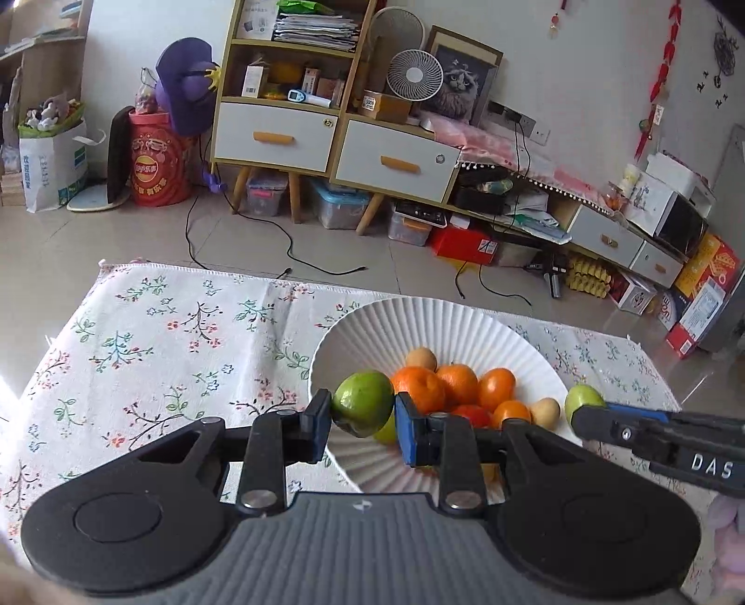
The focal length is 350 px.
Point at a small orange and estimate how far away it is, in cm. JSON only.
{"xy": [423, 385], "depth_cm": 22.1}
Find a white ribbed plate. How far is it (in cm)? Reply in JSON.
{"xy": [376, 337], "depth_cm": 26.9}
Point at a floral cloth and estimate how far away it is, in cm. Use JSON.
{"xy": [161, 347], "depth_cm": 24.3}
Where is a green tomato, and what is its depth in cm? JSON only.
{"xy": [580, 395], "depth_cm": 16.7}
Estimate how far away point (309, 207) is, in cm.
116.6
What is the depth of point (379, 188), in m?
1.040
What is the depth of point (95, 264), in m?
0.751
